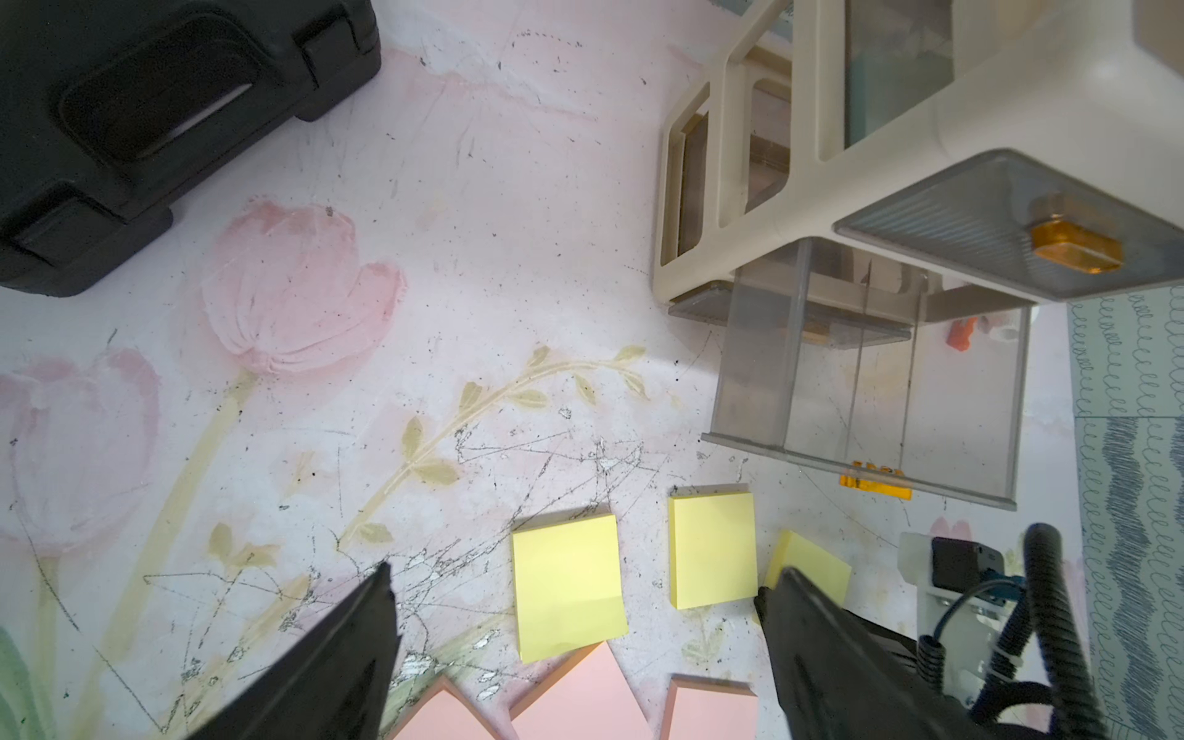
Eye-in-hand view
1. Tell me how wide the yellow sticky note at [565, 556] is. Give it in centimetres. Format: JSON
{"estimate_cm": 7.6}
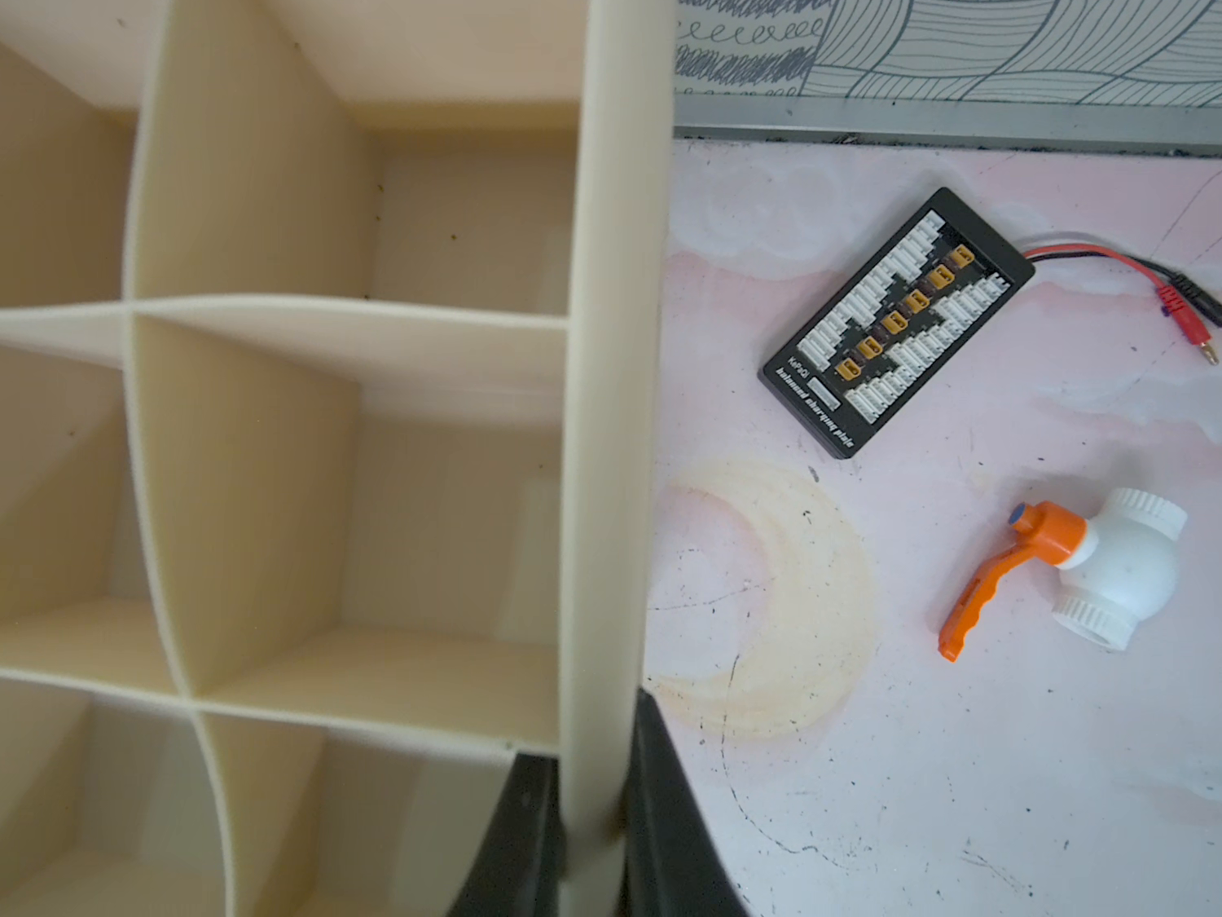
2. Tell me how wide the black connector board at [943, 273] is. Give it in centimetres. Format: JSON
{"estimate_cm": 6.7}
